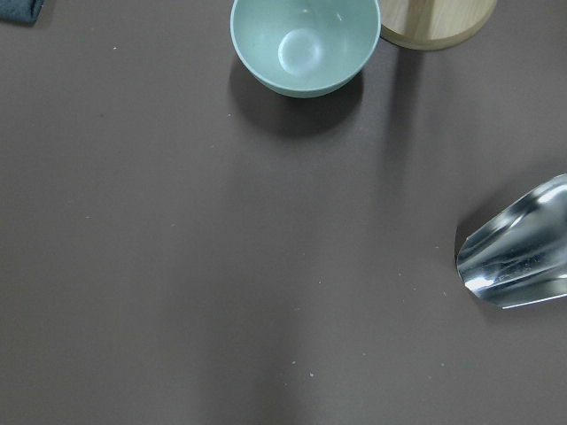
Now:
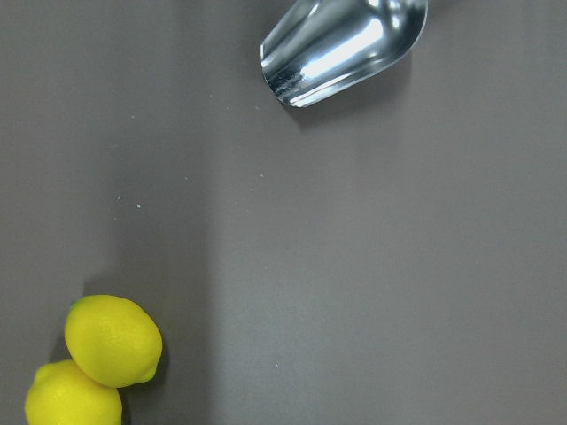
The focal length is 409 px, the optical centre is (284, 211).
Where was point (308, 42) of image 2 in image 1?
[510, 247]
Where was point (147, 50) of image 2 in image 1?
[346, 221]
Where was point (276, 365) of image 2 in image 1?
out of view
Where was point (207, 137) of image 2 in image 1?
[391, 314]
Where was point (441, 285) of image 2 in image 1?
out of view
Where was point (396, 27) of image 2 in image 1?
out of view
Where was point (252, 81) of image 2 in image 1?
[443, 267]
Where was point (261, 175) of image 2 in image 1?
[440, 363]
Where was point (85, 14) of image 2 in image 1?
[294, 180]
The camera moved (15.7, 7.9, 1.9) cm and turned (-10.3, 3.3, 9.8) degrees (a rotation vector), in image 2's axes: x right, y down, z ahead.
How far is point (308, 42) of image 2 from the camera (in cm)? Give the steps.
Match in image 1: (510, 247)
Lens distortion: small
With the camera's turn undone = (510, 247) rotated by (10.3, -3.3, -9.8) degrees = (479, 137)
Disparity in x = 479 - 308 = 171 px
Pixels from centre = 479 - 284 = 195 px
Depth = (focal length * move right - pixels from centre * move ahead) / disparity = (409 * 15.7 - 195 * 1.9) / 171 = (6421.3 - 370.5) / 171 = 6050.8 / 171 = 35.4 cm
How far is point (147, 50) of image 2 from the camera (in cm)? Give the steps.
Match in image 1: (346, 221)
Lens distortion: small
With the camera's turn undone = (346, 221) rotated by (10.3, -3.3, -9.8) degrees = (317, 139)
Disparity in x = 317 - 147 = 170 px
Pixels from centre = 317 - 284 = 33 px
Depth = (focal length * move right - pixels from centre * move ahead) / disparity = (409 * 15.7 - 33 * 1.9) / 170 = (6421.3 - 62.7) / 170 = 6358.6 / 170 = 37.4 cm
